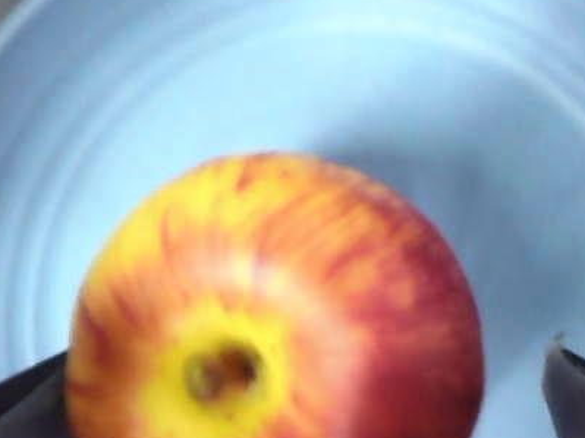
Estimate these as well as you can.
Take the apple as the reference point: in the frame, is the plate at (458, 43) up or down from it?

up

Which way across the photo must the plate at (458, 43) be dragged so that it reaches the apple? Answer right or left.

left

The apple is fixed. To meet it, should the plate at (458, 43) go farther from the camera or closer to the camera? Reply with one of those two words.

closer

